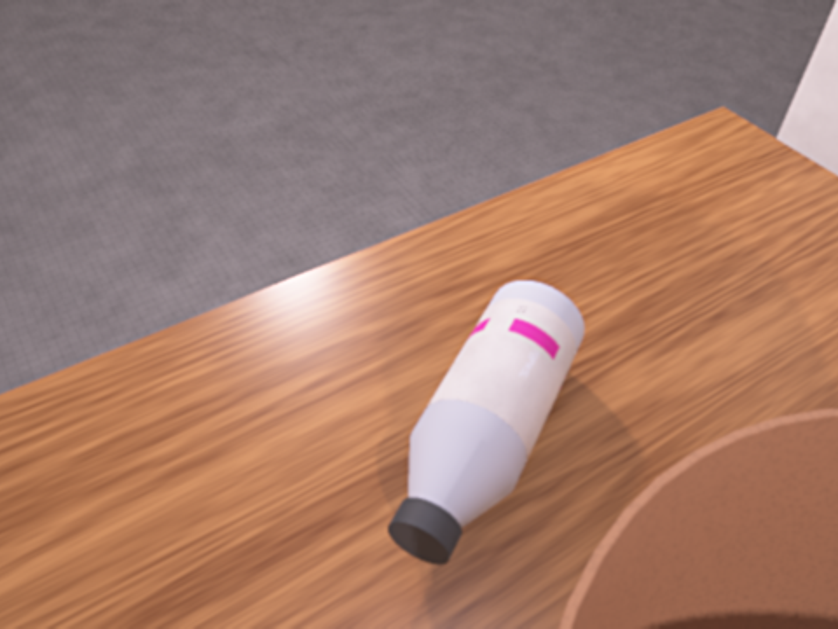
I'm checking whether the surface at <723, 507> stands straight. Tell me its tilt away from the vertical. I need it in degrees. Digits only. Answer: 3
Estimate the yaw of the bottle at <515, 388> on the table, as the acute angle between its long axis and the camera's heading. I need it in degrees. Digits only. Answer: 26
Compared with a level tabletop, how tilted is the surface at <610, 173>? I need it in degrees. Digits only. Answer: 0
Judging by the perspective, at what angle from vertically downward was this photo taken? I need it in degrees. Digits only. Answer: 43
